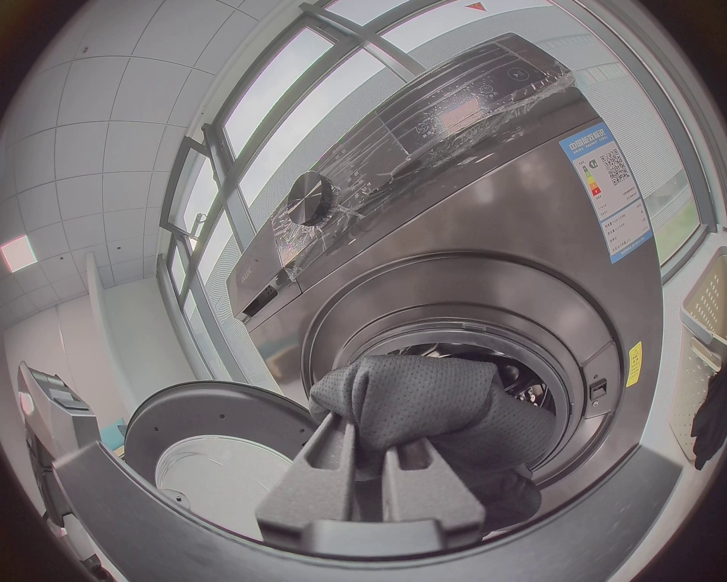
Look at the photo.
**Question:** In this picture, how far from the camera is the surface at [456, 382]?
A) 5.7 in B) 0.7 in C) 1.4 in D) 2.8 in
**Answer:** D

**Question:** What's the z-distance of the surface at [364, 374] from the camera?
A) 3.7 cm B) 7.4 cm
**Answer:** B

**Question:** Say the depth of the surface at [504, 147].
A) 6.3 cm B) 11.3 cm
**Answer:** B

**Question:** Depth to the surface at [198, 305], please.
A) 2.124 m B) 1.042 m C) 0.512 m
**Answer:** A

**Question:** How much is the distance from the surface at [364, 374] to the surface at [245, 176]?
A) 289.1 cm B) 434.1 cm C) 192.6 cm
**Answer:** C

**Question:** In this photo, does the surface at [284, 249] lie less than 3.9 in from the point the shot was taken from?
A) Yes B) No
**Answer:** B

